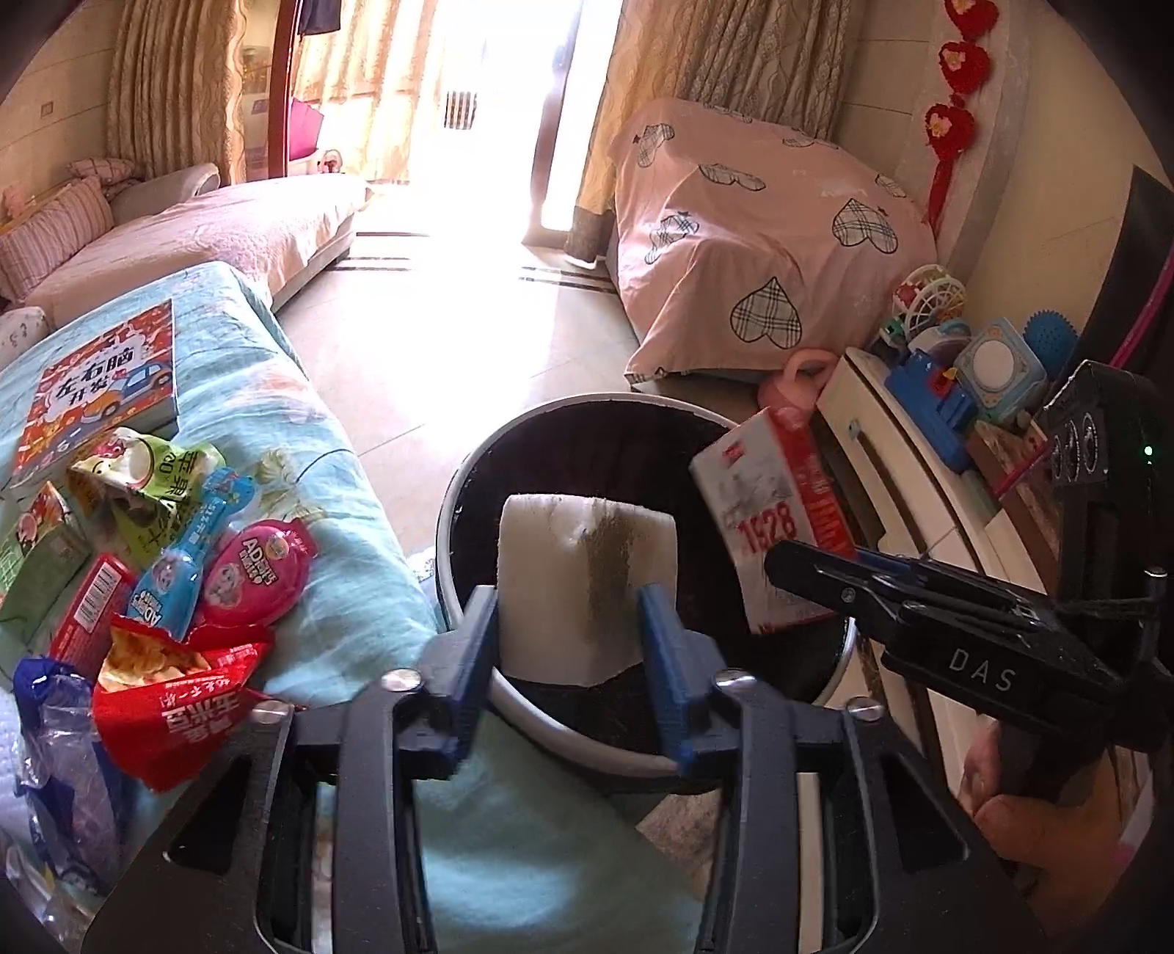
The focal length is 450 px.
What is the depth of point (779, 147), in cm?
108.8
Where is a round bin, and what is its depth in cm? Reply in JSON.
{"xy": [629, 448], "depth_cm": 27.6}
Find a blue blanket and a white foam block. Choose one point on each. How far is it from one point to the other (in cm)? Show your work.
Blue blanket: pixel (532, 862), depth ≈ 11.1 cm
White foam block: pixel (572, 558), depth ≈ 10.2 cm
Gap across the image ≈ 11.1 cm
Depth gap = 11.1 − 10.2 = 0.9 cm
Distance = √(gap across the image² + depth gap²) = √(11.1² + 0.9²) = 11.1 cm
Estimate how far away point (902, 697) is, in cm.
65.3
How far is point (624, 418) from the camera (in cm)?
26.4
